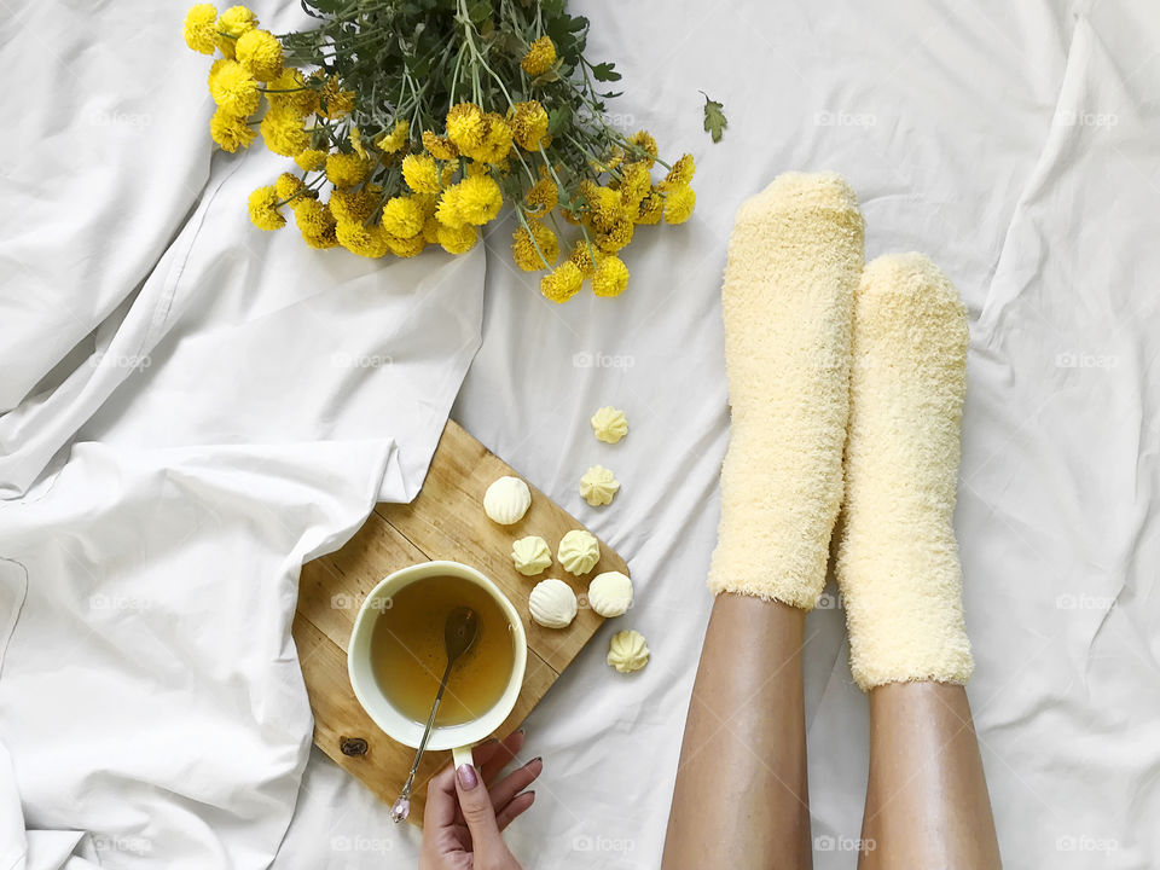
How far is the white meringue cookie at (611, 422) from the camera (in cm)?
83.7
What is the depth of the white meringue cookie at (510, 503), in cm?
79.6
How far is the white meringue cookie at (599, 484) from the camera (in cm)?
83.2
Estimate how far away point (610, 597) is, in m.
0.797
